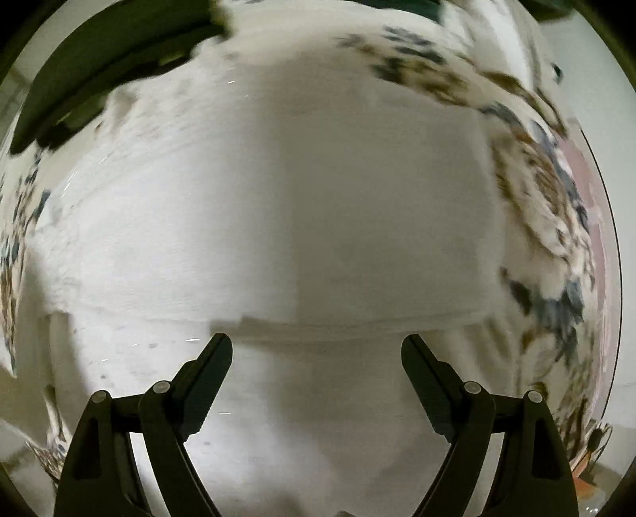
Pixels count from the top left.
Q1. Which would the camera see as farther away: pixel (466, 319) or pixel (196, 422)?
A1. pixel (466, 319)

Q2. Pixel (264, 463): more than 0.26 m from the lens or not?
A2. no

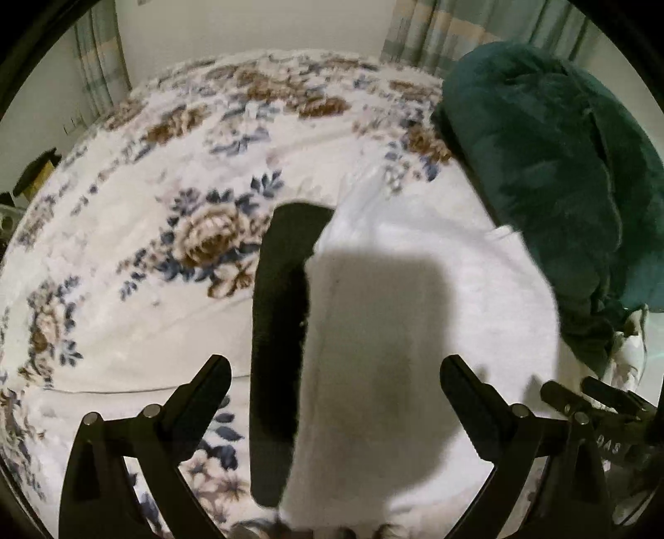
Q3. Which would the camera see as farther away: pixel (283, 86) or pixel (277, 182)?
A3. pixel (283, 86)

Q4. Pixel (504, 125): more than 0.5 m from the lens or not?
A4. no

